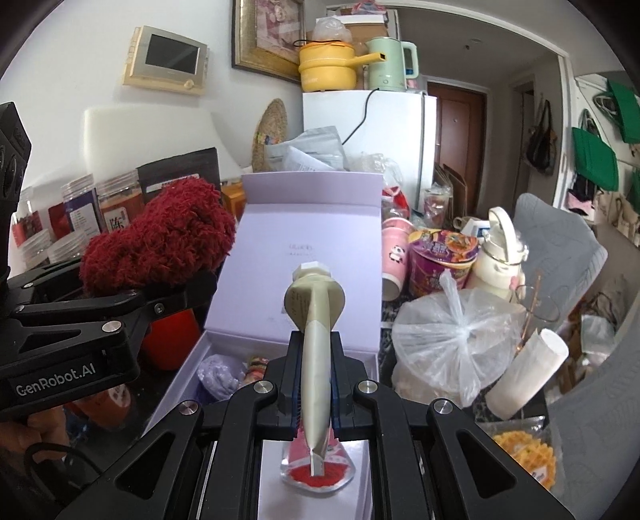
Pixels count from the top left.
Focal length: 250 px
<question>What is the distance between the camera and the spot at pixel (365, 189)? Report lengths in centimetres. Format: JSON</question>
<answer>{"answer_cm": 35.4}</answer>
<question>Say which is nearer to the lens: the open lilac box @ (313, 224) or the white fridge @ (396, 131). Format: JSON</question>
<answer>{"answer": "open lilac box"}</answer>
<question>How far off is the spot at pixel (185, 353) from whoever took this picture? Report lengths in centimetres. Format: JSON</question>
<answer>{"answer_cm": 30.3}</answer>
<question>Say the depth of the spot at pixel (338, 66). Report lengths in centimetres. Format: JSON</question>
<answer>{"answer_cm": 65.9}</answer>
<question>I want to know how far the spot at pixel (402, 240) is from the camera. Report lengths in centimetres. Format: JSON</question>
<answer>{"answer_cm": 45.3}</answer>
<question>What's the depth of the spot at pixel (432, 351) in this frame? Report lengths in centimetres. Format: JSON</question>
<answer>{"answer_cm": 21.7}</answer>
